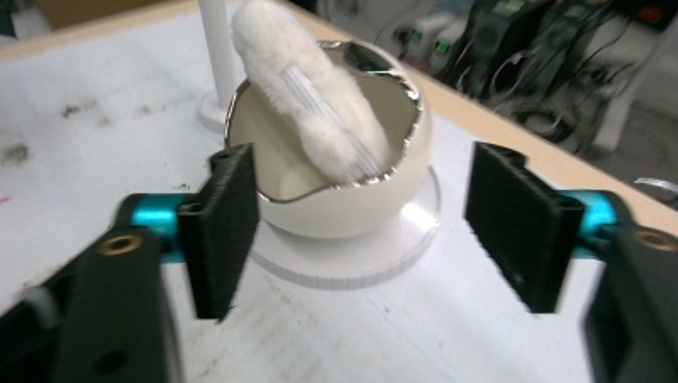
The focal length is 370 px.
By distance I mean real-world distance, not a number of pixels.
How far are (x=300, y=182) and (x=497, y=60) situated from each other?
1.400 metres

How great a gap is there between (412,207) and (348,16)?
2.065m

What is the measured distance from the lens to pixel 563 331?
0.236 meters

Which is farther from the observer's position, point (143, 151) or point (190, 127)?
point (190, 127)

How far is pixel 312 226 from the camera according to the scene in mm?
211

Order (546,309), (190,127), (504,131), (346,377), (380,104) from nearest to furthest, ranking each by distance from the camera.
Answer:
(546,309), (346,377), (380,104), (190,127), (504,131)

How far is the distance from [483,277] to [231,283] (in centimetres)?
21.7

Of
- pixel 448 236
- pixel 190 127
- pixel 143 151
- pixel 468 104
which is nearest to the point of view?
pixel 448 236

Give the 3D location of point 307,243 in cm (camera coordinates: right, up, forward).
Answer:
(-2.2, -3.6, 25.5)

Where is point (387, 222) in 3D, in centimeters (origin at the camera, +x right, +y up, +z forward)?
(3.5, -2.3, 26.9)

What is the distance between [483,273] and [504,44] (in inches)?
54.12

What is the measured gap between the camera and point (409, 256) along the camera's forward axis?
25.2 cm

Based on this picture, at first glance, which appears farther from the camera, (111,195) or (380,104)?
(111,195)

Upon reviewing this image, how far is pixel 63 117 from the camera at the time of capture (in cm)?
34.9

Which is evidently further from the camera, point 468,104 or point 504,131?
point 468,104

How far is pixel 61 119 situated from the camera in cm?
34.7

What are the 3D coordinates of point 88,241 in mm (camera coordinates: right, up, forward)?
(-180, -36, 261)

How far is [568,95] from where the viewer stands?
159.6 cm

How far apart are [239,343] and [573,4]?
68.40 inches

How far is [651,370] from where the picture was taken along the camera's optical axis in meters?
0.050

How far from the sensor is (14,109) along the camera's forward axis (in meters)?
0.353

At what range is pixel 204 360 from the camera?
0.213 m

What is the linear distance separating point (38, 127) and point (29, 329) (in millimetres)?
368
